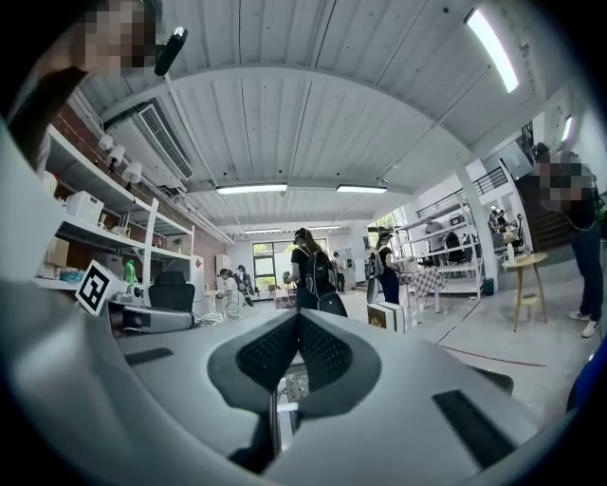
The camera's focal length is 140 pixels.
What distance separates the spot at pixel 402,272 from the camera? 2.26 meters
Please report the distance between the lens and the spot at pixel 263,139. 1.78 meters
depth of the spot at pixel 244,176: 2.49 meters
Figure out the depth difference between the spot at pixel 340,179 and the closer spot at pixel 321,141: 1.01 meters
